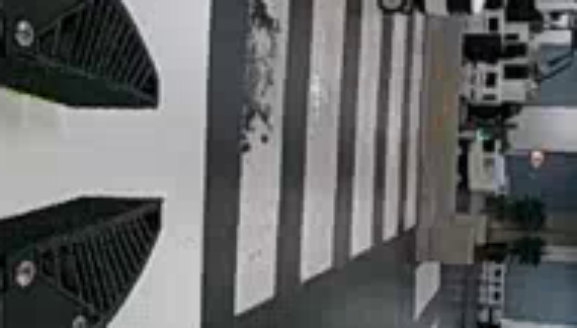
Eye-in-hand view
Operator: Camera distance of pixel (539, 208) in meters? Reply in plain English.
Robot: Pixel (539, 208) sits about 13.05m away.
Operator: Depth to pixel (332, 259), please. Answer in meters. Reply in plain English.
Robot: 3.74m, roughly.
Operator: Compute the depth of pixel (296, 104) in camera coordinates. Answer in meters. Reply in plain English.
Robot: Looks like 3.06m.
